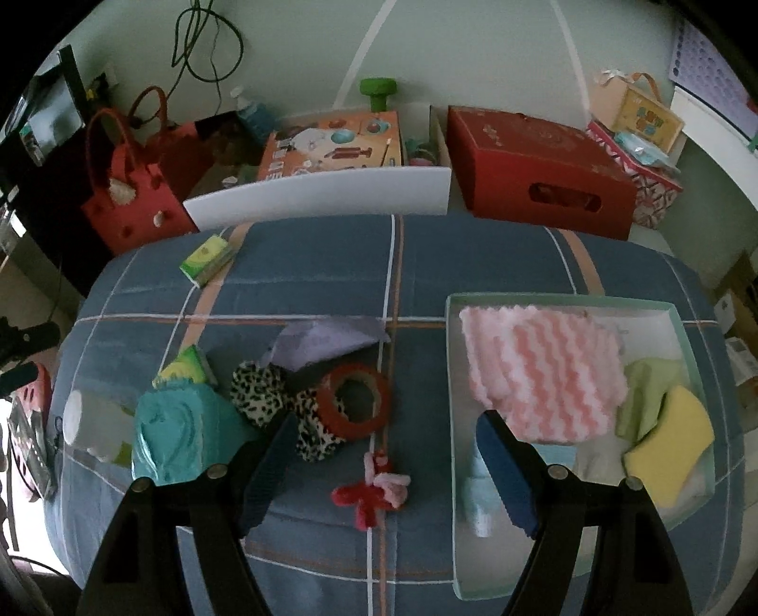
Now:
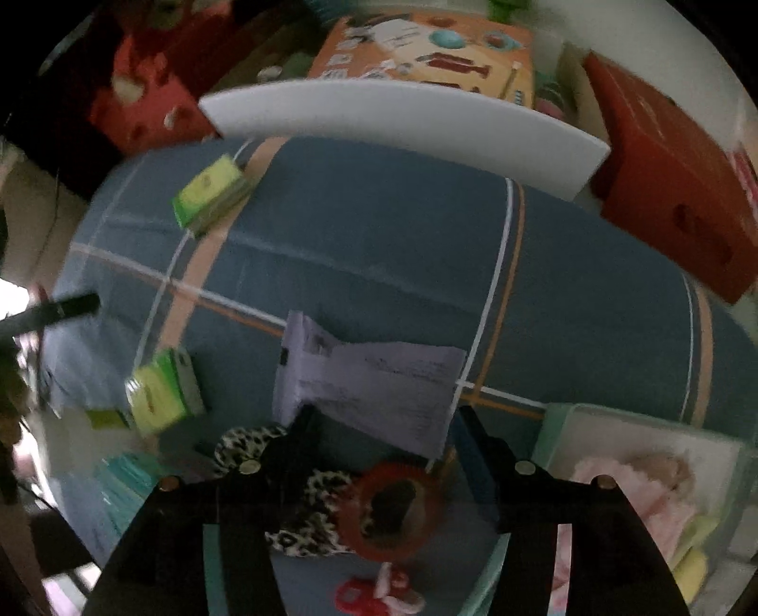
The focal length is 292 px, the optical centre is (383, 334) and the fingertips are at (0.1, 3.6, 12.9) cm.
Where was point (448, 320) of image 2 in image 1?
[367, 289]
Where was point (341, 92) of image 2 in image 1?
[281, 187]
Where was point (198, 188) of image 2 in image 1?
[199, 255]
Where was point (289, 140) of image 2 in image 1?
[254, 223]
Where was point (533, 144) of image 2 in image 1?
[403, 187]
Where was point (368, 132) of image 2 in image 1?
[303, 210]
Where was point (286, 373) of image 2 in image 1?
[275, 343]
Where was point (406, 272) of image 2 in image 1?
[338, 272]
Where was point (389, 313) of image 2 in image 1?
[332, 295]
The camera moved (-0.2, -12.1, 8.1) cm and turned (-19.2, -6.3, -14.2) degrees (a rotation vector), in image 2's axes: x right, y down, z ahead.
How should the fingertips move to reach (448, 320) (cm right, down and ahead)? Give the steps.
In image 1: (367, 289)
Lens distortion: small
With the camera's turn undone = (367, 289) rotated by (19.2, 6.3, 14.2) degrees = (425, 181)
Disparity in y = 181 - 320 = -139 px
Pixels from centre = 181 - 334 = -153 px
Depth = (focal length * move down - pixels from centre * move ahead) / disparity = (292 * (-12.1) - (-153) * 8.1) / (-139) = (-3533.2 - (-1239.3)) / (-139) = -2293.9 / (-139) = 16.5 cm
Right of the camera = (x - centre x) * depth / focal length = (448 - 383) * 16.5 / 292 = 3.7 cm
Down from the camera = (y - centre y) * depth / focal length = (320 - 334) * 16.5 / 292 = -0.8 cm
Offset = (right, down, depth) - fingertips = (3.7, -0.8, 16.5) - (0.1, 3.6, 12.9) = (3.6, -4.4, 3.6) cm
Would the fingertips close on that exact spot? no
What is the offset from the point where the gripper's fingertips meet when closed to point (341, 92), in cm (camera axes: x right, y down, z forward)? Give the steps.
In image 1: (281, 187)
Lens distortion: too large to triangulate
Depth: about 18.1 cm
Right of the camera: about -3.5 cm
Down from the camera: about -20.3 cm
Offset = (right, down, depth) - fingertips = (-3.5, -20.3, 18.1) - (0.1, 3.6, 12.9) = (-3.6, -23.9, 5.2) cm
Would the fingertips close on that exact spot? no
